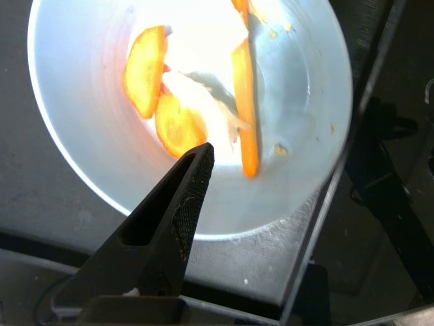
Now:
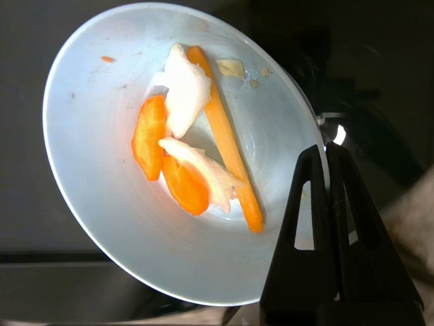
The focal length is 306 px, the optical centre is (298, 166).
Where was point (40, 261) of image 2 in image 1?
out of view
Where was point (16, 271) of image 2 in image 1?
out of view
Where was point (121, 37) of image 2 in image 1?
out of view
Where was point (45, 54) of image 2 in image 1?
out of view
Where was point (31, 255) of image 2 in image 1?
out of view
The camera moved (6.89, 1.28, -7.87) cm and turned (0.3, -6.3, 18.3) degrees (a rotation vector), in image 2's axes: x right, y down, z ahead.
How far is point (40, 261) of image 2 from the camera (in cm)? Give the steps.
Match in image 1: out of view, so can't triangulate
Depth ≈ 29.9 cm
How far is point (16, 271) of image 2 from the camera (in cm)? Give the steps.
Match in image 1: out of view, so can't triangulate
Depth ≈ 31.3 cm
